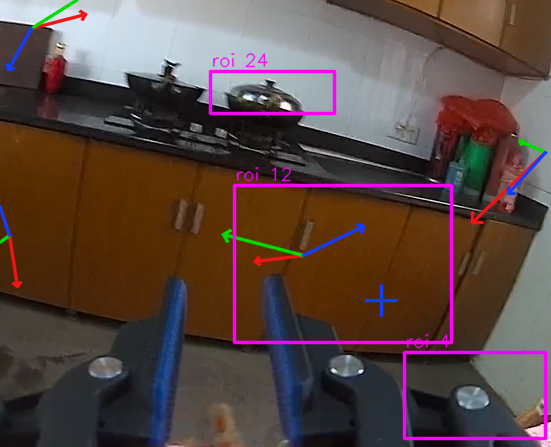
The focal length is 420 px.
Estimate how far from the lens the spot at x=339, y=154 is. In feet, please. 6.4
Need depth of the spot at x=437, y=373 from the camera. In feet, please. 5.8
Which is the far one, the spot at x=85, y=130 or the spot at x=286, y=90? spot at x=286, y=90
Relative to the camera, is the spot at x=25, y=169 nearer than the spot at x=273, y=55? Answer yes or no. Yes.
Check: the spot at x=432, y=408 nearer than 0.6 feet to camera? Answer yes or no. Yes.
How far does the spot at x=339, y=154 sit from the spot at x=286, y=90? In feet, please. 1.3
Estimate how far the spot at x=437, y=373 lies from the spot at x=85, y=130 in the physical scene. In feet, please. 5.8
